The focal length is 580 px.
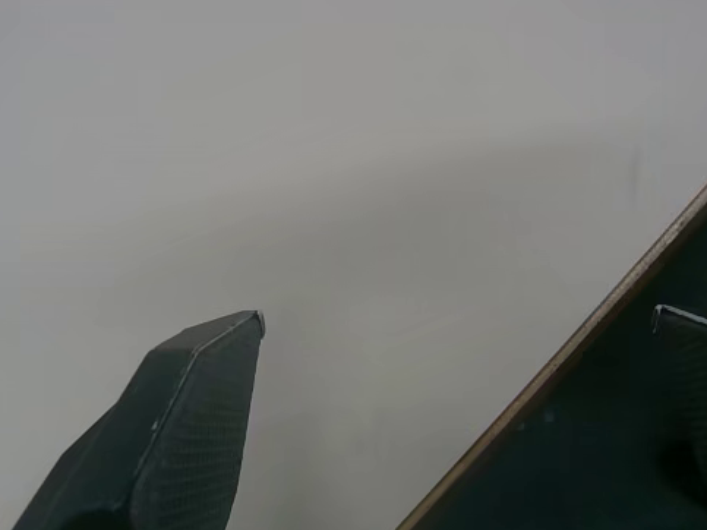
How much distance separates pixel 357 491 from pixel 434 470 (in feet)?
0.048

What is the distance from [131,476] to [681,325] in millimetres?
81

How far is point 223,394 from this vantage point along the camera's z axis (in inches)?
3.20

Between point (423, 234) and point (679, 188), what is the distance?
0.058 metres

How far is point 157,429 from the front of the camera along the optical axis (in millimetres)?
62

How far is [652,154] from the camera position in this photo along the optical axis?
5.04 inches

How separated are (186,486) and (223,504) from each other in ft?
0.046

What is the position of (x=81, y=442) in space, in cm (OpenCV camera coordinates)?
(-3.0, 2.0, 6.6)

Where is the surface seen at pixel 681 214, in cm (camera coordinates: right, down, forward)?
(7.1, -1.1, 12.2)

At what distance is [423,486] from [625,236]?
0.067 meters

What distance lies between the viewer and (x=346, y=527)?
103mm

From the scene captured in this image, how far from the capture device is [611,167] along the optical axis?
5.02 inches

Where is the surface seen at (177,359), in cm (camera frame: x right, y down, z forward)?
(-2.2, 1.2, 7.3)

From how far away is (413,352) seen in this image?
4.53 inches

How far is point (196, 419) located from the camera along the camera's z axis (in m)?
0.070

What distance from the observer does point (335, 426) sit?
0.362 feet

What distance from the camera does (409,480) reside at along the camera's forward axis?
0.347 ft
